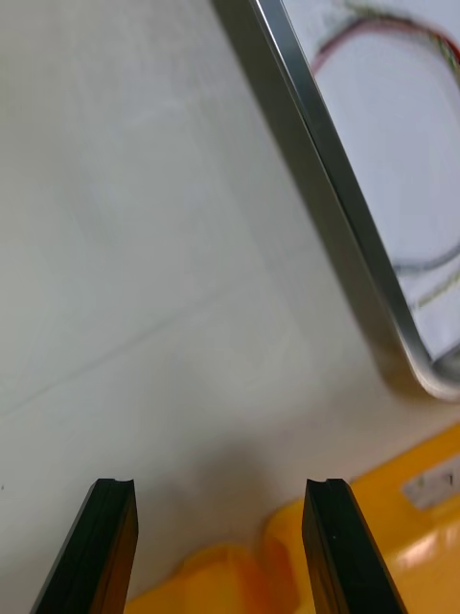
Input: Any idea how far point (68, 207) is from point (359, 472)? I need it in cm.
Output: around 23.4 cm
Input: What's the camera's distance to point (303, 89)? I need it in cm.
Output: around 18.1 cm
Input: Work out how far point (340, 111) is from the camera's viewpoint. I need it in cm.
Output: around 19.8 cm
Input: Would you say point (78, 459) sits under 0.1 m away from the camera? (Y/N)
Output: N
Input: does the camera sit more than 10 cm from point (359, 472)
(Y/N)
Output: Y
